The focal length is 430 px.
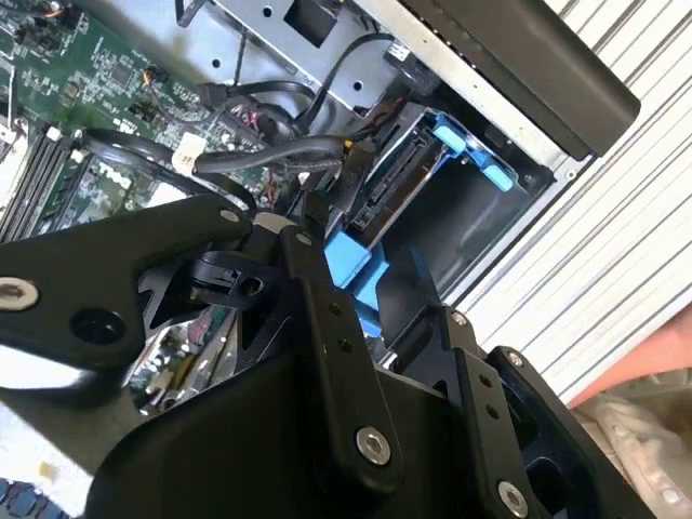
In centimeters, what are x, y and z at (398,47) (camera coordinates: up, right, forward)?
(10.1, 2.6, 20.3)

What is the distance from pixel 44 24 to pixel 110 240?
313mm

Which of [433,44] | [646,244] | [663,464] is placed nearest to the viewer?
[433,44]

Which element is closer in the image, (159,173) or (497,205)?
(159,173)

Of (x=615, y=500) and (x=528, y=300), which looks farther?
(x=528, y=300)

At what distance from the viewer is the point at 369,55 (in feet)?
0.77

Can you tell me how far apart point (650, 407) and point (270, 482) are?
0.90m

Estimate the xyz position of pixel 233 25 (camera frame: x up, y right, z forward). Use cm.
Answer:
(16.9, -8.1, 30.8)

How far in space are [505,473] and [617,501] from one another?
2.9cm

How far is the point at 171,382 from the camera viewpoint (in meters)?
0.38

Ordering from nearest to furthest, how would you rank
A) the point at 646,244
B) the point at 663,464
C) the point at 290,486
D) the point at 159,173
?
the point at 290,486, the point at 159,173, the point at 646,244, the point at 663,464

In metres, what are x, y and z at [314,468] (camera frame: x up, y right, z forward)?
(-0.032, -0.005, 0.064)

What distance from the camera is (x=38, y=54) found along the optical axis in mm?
300

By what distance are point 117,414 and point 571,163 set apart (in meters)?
0.20

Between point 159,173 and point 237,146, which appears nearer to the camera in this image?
point 159,173

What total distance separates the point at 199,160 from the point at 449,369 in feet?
0.40

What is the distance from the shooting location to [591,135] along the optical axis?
187 millimetres

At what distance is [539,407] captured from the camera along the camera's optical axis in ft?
0.33

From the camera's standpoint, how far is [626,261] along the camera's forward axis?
1.306 ft

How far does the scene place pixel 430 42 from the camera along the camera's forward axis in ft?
0.56

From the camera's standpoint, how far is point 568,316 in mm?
422

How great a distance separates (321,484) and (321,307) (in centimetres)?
3.4

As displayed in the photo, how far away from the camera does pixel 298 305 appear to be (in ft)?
0.29
